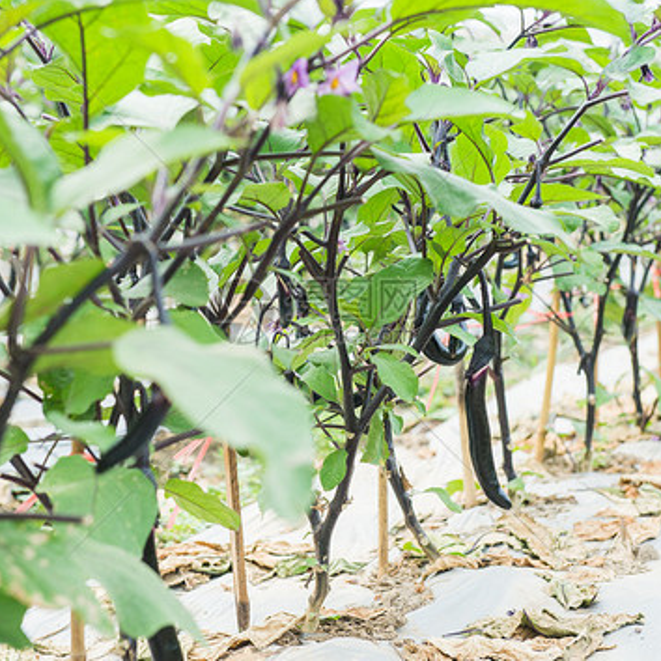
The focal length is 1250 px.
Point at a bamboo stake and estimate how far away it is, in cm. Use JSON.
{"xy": [238, 542], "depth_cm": 176.5}
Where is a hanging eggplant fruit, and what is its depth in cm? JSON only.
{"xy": [480, 415], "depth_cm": 195.9}
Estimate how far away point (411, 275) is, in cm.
157.8
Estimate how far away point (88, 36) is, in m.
1.22
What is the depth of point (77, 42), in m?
1.22
